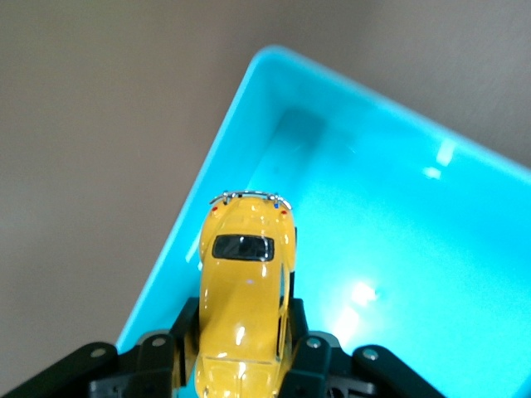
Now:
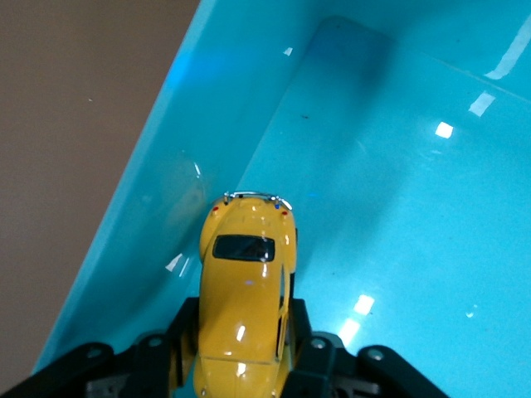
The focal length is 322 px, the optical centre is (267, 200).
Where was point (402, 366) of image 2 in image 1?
on the gripper
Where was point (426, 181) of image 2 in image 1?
[351, 214]
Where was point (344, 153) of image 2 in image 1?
[300, 195]
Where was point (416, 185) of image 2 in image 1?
[345, 216]
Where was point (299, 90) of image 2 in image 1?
[272, 154]
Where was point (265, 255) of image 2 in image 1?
moved
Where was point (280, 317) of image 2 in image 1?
moved
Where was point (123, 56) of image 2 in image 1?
[158, 127]
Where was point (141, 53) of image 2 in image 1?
[170, 125]
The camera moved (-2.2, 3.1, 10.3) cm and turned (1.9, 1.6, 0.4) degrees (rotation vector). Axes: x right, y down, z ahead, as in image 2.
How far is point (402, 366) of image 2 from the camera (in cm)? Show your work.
Match in image 1: it moves with the camera, so can't triangulate
Estimated depth: about 10.2 cm
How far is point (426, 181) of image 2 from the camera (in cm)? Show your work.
Match in image 1: (351, 214)
Lens distortion: small
Without the rotation = (351, 214) rotated by (-1.9, -1.6, -0.4) degrees = (342, 224)
Disparity in x = 342 - 426 = -84 px
Pixels from centre = 342 - 267 = 75 px
Depth = (focal length * move right - pixels from centre * move ahead) / disparity = (322 * (-2.2) - 75 * 10.3) / (-84) = (-708.4 - 772.5) / (-84) = -1480.9 / (-84) = 17.6 cm
